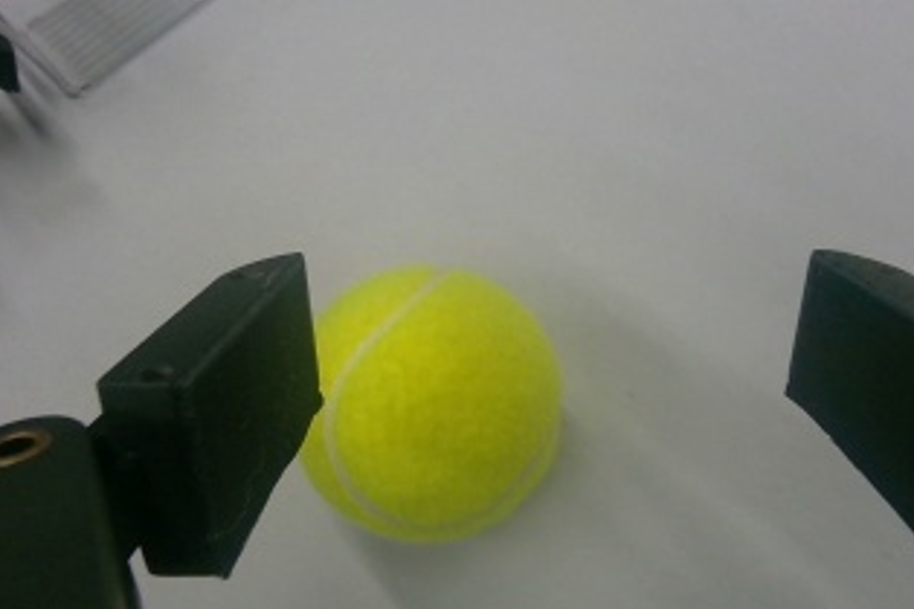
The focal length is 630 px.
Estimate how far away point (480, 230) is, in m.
0.223
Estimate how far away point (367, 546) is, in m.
0.176
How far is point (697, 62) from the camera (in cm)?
23.9
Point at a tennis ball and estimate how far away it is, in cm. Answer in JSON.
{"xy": [433, 401], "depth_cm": 12.6}
